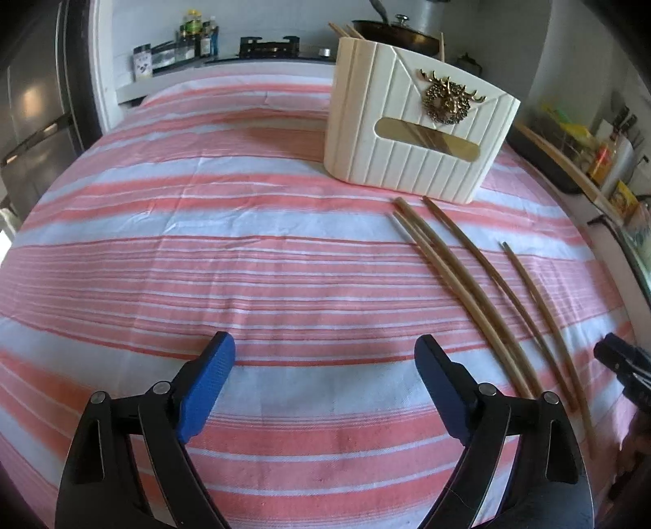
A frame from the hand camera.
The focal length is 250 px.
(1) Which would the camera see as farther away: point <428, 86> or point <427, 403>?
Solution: point <428, 86>
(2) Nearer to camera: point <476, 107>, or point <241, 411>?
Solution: point <241, 411>
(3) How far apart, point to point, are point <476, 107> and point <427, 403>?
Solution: 8.2 inches
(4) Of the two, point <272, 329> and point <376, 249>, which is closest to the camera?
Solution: point <272, 329>
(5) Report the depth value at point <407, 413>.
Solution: 4.0 inches
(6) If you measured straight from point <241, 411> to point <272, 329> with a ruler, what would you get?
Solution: 1.8 inches
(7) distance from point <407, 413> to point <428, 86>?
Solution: 8.1 inches
